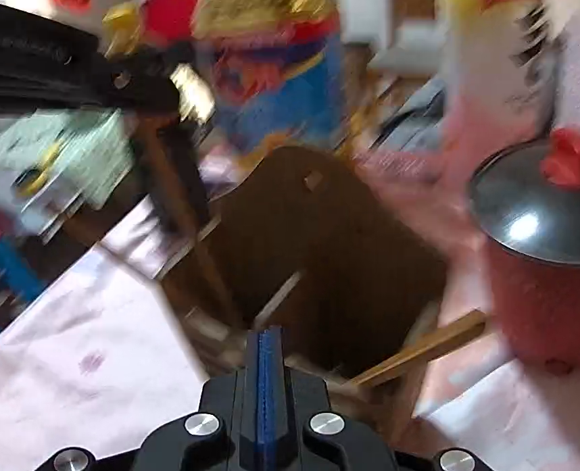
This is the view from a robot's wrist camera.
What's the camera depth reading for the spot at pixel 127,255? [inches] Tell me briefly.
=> 18.6 inches or so.
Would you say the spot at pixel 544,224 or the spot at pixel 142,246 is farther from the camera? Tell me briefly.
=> The spot at pixel 142,246 is the farther one.
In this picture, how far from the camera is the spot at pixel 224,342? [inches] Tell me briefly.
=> It's about 8.6 inches away.
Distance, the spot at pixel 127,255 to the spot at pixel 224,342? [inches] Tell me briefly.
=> About 11.8 inches.
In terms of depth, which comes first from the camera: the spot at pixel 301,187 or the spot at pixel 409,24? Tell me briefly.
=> The spot at pixel 301,187 is nearer.
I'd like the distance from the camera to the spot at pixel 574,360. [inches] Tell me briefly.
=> About 9.5 inches.
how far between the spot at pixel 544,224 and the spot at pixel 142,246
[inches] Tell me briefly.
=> It comes to 16.8 inches.
